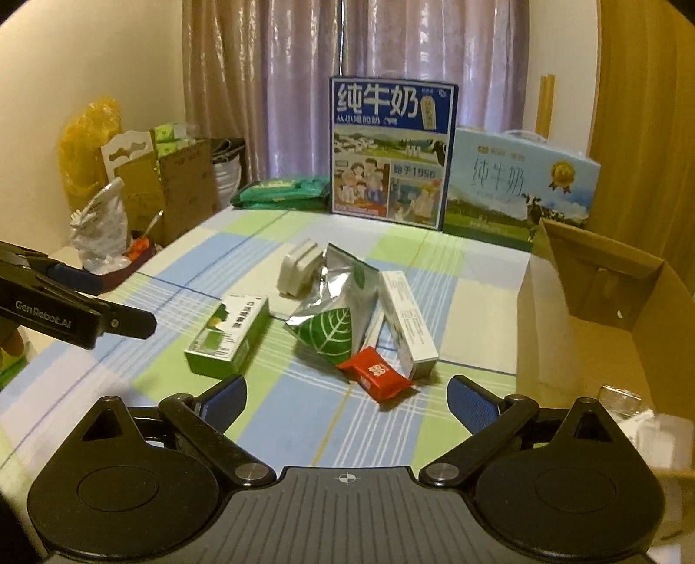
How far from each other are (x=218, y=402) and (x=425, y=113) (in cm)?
53.7

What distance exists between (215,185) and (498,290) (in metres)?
1.356

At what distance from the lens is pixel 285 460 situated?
0.793 ft

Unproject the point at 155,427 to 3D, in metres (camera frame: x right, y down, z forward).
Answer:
(-0.053, 0.036, 0.075)

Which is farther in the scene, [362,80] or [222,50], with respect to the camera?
[222,50]

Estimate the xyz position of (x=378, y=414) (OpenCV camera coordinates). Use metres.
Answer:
(0.030, 0.104, 0.283)

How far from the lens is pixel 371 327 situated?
37.5cm

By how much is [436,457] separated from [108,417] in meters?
0.249

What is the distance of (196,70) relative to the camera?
139.3cm

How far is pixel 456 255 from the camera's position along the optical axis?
1.703 feet

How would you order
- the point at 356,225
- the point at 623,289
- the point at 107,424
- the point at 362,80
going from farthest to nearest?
the point at 356,225, the point at 362,80, the point at 623,289, the point at 107,424

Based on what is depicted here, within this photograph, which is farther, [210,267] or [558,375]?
[210,267]

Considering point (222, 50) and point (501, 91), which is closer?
point (501, 91)

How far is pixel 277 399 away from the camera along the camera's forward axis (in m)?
0.293

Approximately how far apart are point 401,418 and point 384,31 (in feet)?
4.997

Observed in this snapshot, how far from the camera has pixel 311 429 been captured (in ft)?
0.882

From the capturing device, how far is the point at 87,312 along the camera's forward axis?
0.128 meters

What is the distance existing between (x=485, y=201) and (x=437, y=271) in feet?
0.571

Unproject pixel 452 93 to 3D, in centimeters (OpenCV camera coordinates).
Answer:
(17.4, -33.8, 43.4)

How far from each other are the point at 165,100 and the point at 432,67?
4.860ft

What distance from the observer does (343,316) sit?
33.7 cm

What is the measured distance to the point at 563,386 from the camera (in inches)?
6.46

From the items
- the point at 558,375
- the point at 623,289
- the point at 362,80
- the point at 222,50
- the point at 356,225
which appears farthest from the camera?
the point at 222,50
